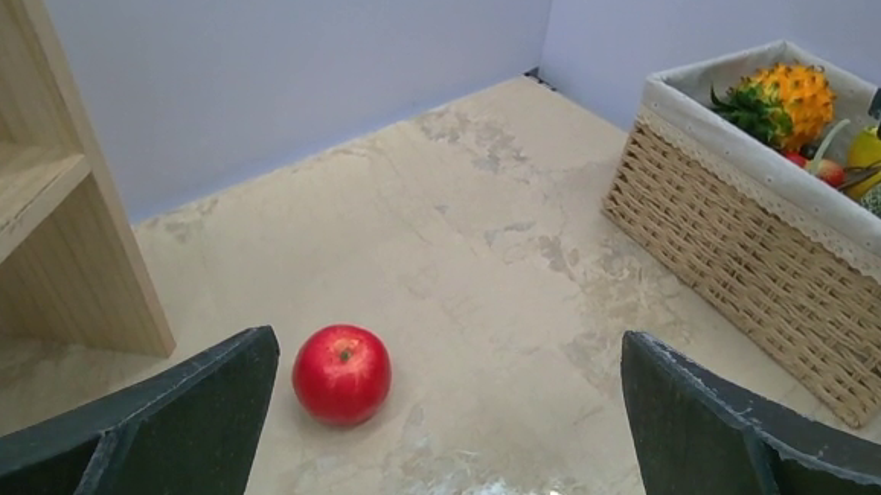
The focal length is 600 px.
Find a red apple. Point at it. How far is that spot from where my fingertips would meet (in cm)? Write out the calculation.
Where the fingertips would meet: at (446, 345), depth ≈ 14.8 cm
Red apple: at (342, 367), depth ≈ 44.6 cm
Ahead = object depth - fingertip depth = 44.6 - 14.8 = 29.8 cm
Right of the fingertips ≈ -9.5 cm
Down from the fingertips ≈ 6.6 cm
Distance = √(ahead² + right² + down²) = √(29.8² + (-9.5)² + 6.6²) = 32.0 cm
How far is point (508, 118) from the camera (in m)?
0.869
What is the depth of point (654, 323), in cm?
60.6
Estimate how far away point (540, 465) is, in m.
0.480
